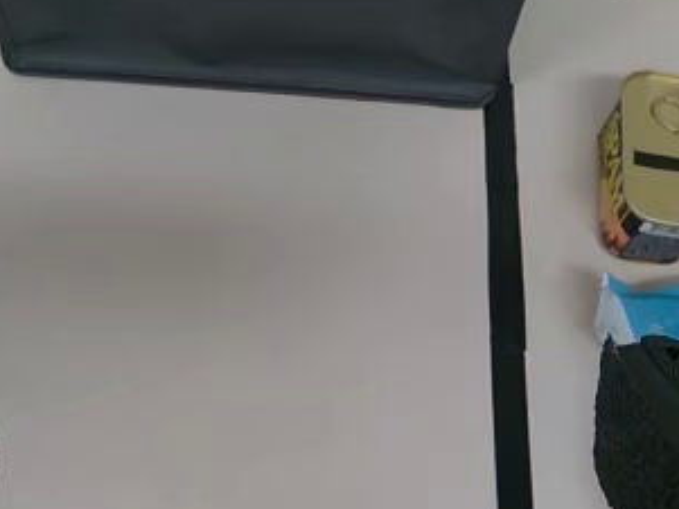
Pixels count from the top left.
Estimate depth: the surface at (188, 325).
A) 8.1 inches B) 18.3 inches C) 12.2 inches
B
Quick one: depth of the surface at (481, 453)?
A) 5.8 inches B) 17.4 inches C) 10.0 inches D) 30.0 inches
B
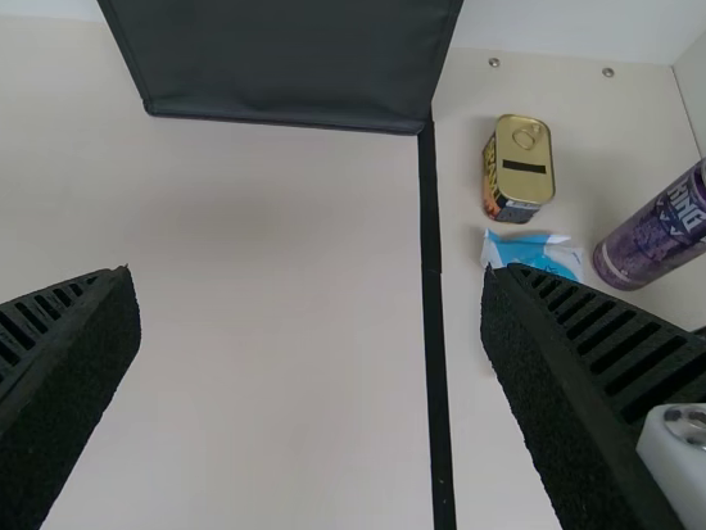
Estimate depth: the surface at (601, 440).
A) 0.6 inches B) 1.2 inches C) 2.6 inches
C
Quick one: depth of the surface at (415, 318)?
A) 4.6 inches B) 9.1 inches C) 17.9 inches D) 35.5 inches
C
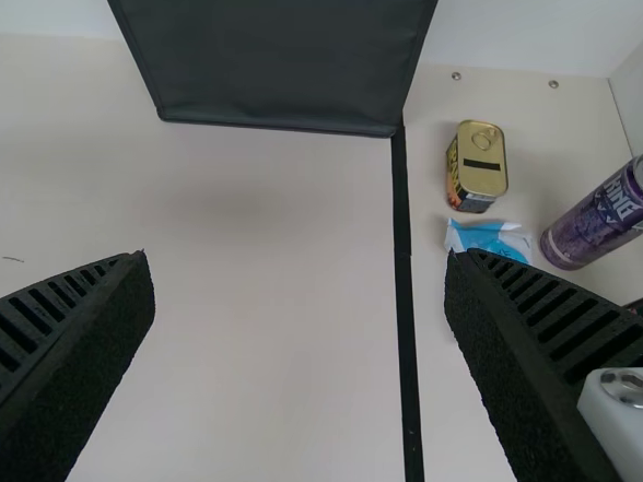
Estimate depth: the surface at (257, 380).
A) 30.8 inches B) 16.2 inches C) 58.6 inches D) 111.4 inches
B
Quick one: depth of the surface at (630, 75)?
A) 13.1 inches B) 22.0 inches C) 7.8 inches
B
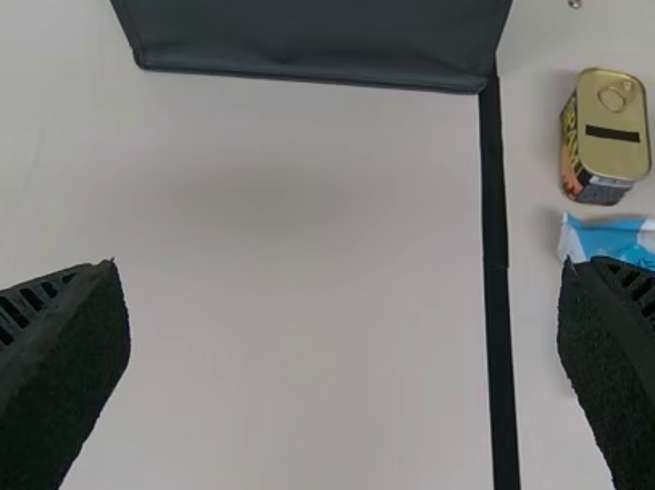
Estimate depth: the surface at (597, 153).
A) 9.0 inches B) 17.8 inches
B
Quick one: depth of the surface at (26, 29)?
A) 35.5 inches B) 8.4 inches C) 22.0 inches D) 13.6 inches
C
